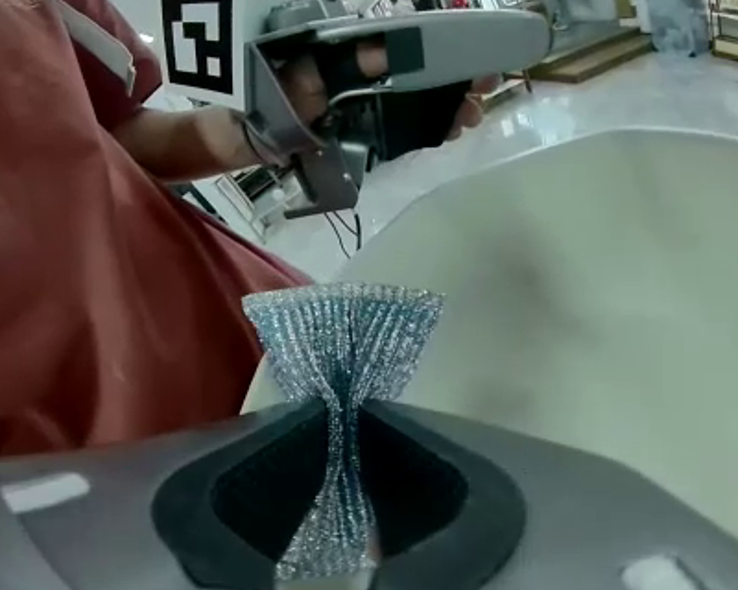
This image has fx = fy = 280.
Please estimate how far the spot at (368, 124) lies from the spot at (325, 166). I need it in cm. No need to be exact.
4 centimeters
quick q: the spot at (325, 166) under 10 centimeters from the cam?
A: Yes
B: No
B
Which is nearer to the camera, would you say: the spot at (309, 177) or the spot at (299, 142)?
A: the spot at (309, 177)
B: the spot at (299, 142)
B
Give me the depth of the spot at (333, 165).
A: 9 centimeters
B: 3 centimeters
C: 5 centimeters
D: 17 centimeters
D
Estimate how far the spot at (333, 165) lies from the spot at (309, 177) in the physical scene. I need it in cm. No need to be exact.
2 centimeters
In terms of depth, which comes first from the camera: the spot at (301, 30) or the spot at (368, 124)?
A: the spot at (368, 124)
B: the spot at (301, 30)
B
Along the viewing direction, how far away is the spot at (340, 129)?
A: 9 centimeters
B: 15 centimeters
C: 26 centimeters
B
